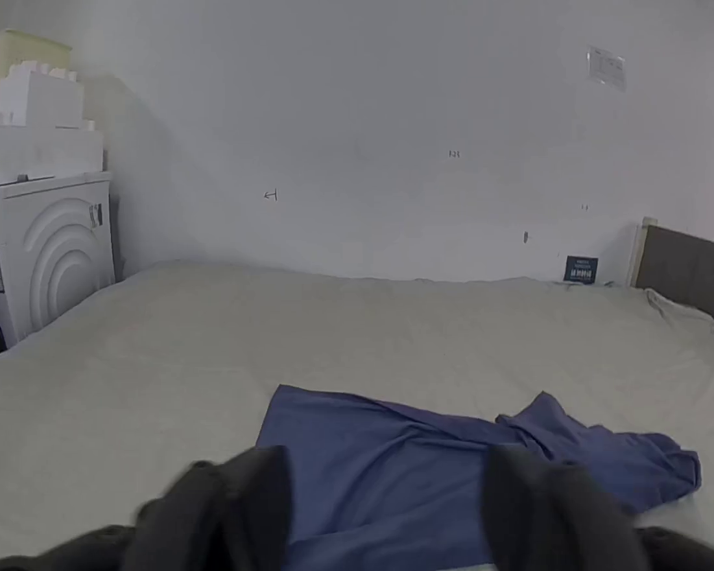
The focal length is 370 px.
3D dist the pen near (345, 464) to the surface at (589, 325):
not visible
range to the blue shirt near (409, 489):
15 inches
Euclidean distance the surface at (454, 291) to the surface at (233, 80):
42 inches
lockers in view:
no
